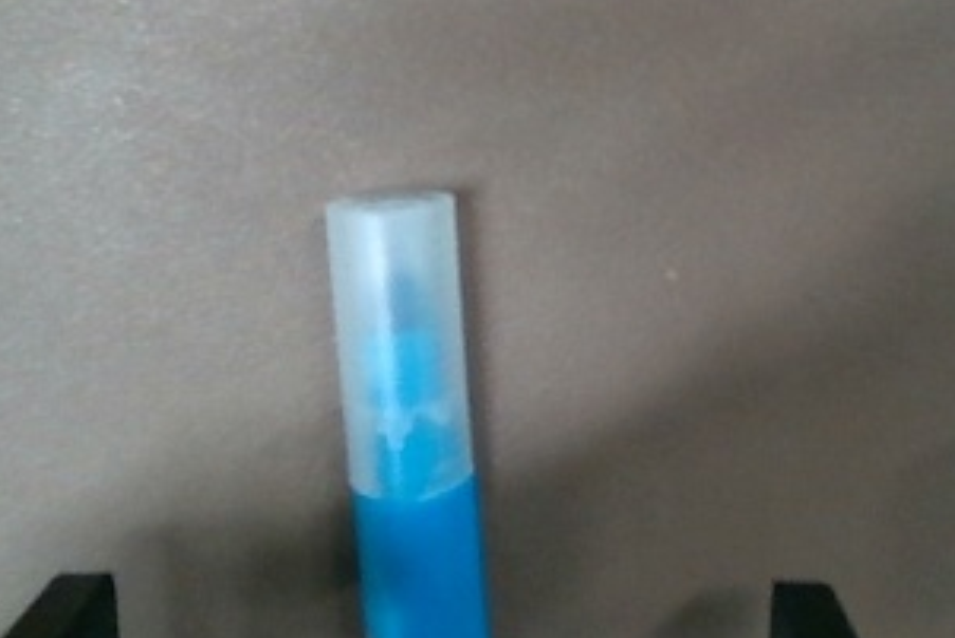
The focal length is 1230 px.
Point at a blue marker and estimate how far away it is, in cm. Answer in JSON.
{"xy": [420, 630], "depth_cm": 15.0}
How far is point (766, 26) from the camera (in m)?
0.150
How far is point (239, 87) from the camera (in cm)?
15.3
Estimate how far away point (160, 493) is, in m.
0.160
